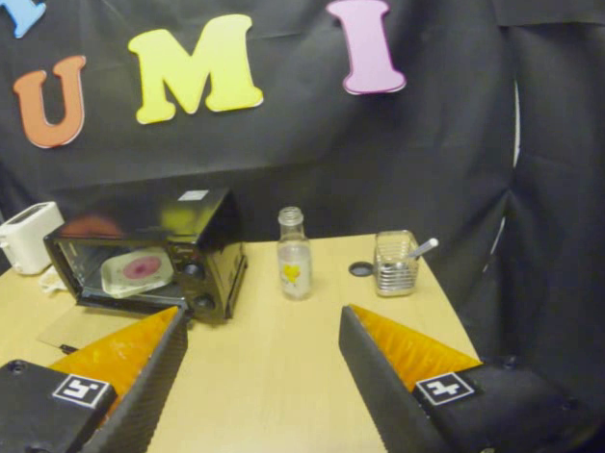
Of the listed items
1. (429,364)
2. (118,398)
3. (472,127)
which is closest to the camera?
(118,398)

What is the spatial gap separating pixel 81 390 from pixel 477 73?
0.983 meters

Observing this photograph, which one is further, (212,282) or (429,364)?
(212,282)

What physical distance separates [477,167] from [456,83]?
0.915 ft

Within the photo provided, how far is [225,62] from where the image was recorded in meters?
0.658

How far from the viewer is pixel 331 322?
1.618 ft

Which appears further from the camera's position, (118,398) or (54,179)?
(54,179)

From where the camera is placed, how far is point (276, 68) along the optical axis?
668mm

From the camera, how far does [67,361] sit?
0.079 meters

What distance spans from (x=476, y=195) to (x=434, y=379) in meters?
0.902

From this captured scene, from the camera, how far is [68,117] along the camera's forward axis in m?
0.659

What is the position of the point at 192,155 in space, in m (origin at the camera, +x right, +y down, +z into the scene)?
(-0.290, -0.213, 0.758)

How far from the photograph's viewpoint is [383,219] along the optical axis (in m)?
0.852

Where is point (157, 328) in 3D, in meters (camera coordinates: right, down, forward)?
(-0.064, 0.055, 0.123)

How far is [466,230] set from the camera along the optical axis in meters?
0.876

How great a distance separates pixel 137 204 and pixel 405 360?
0.590 m

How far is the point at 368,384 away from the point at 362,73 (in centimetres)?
75.9

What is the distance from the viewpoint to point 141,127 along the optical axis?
0.708m

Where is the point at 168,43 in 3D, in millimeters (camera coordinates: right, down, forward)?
(-339, -544, 617)

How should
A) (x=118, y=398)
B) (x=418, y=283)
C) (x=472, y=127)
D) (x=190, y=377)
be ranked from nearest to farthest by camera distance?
1. (x=118, y=398)
2. (x=190, y=377)
3. (x=418, y=283)
4. (x=472, y=127)

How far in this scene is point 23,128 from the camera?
650mm

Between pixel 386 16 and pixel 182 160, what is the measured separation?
0.711 metres
